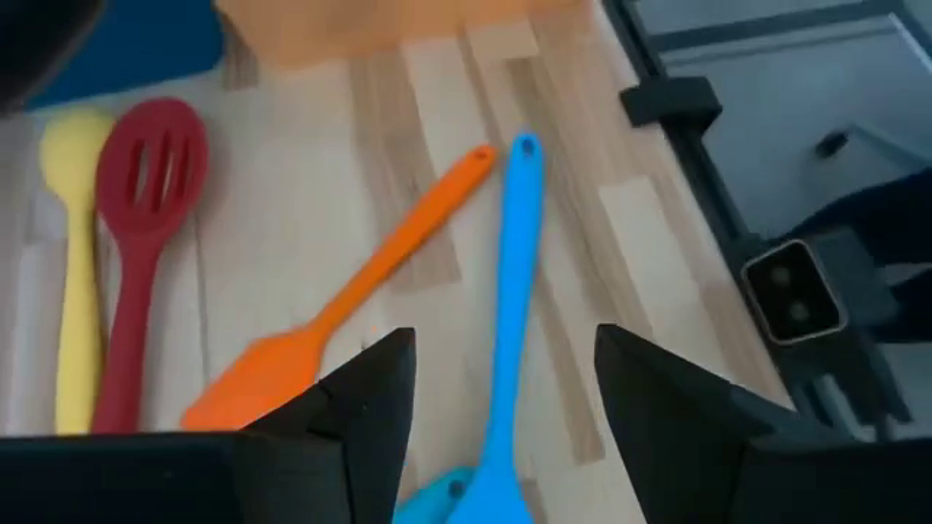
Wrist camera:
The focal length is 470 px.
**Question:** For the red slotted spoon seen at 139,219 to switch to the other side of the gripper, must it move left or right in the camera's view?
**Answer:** right

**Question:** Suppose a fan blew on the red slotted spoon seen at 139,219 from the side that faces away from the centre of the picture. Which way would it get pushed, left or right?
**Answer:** right

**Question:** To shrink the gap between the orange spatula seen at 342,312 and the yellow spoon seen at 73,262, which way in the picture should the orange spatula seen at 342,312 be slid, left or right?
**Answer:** left

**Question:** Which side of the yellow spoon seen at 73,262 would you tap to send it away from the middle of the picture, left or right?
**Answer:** right

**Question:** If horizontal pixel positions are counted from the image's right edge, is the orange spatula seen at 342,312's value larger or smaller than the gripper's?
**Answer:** larger

